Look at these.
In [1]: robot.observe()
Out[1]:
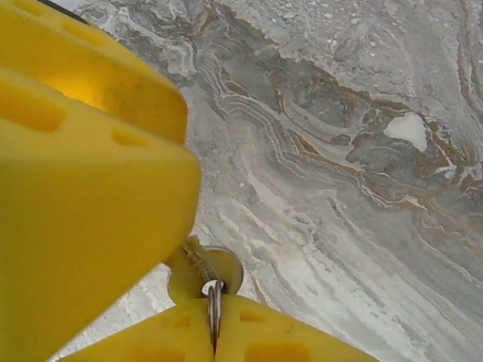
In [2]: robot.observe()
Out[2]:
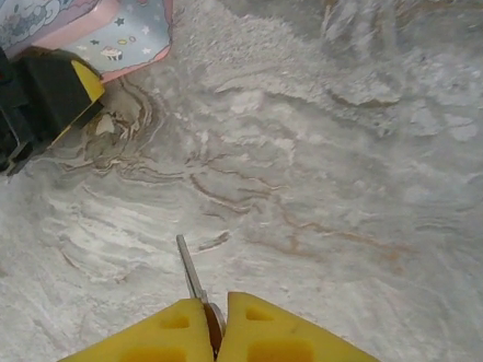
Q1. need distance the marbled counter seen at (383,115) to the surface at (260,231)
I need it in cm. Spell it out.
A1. Nine centimetres

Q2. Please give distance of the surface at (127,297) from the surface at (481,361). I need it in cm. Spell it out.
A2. Twenty-one centimetres

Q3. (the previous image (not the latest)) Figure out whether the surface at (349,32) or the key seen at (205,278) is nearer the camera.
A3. The key seen at (205,278)

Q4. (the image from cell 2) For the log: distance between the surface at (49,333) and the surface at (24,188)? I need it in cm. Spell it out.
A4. Fourteen centimetres

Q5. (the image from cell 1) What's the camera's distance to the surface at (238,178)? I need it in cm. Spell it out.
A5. Twenty-three centimetres

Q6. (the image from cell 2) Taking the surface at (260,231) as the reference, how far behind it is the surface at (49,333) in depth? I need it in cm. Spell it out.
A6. Seven centimetres

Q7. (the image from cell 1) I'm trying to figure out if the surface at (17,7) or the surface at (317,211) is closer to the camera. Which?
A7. The surface at (17,7)

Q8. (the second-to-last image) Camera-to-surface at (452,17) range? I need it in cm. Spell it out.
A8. Twenty-four centimetres

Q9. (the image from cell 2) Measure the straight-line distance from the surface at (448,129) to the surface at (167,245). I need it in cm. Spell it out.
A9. Eighteen centimetres

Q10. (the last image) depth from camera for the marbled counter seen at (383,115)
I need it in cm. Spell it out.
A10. Twenty-three centimetres

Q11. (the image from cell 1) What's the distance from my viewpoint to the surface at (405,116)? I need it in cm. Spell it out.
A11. Twenty-three centimetres

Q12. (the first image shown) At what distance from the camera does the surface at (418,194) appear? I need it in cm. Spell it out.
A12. Twenty-one centimetres

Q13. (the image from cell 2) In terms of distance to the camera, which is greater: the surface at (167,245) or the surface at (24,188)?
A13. The surface at (24,188)

